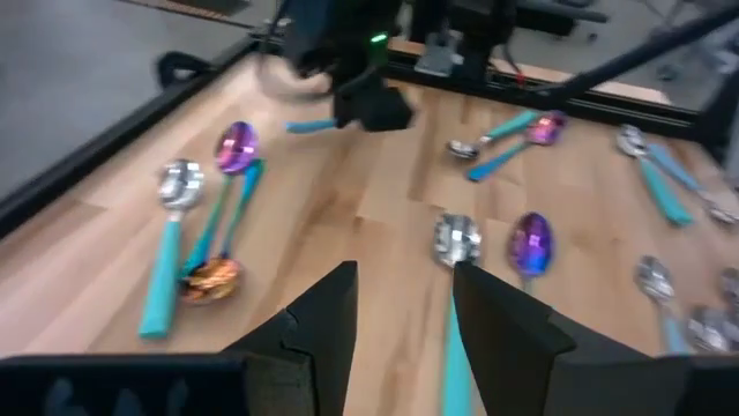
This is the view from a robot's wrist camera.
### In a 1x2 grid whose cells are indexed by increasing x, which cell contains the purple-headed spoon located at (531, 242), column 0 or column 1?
Column 1

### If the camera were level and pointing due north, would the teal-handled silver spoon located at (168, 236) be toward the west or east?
West

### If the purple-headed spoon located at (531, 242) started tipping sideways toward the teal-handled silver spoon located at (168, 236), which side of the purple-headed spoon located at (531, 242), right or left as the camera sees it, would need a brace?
Left

